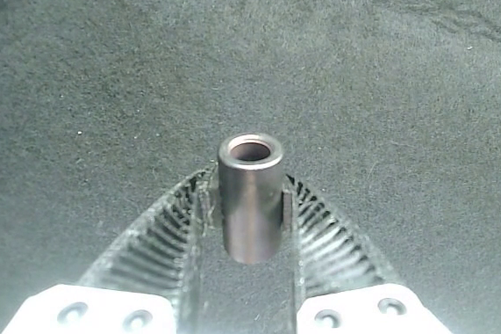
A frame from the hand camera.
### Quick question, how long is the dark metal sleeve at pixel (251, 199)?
Approx. 1.6 inches

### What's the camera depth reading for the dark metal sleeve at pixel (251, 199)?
Approx. 4.4 inches

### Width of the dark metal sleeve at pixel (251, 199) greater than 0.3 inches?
Yes

